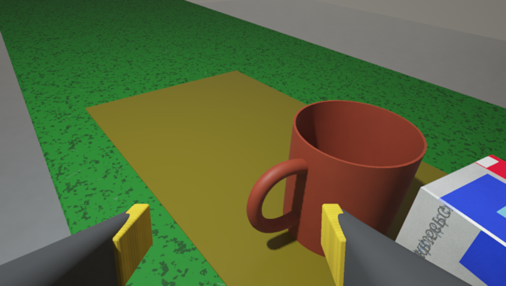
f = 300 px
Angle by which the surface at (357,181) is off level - 90 degrees
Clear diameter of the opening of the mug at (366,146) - 8.4 cm
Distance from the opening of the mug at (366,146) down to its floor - 8.3 cm
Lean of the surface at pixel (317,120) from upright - 1 degree
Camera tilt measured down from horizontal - 34 degrees
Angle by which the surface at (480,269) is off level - 90 degrees
